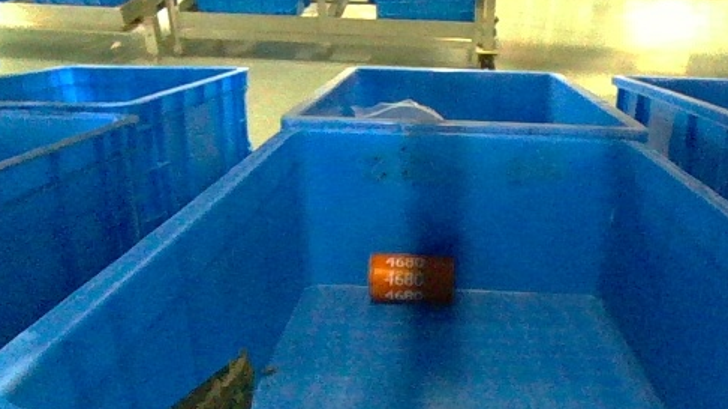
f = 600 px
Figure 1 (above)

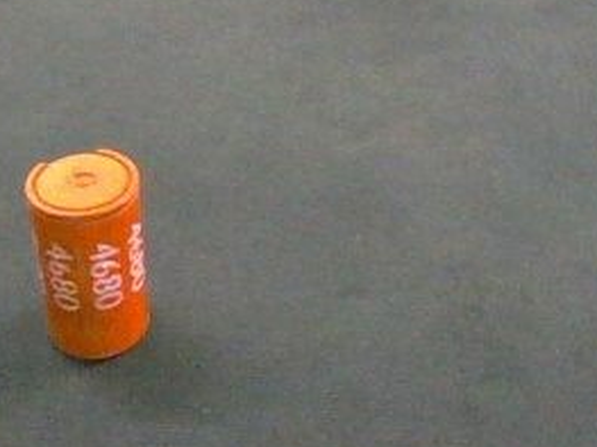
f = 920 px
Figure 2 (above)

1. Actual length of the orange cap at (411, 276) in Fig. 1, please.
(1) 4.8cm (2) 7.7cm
2
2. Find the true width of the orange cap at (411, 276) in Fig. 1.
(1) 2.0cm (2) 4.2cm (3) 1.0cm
2
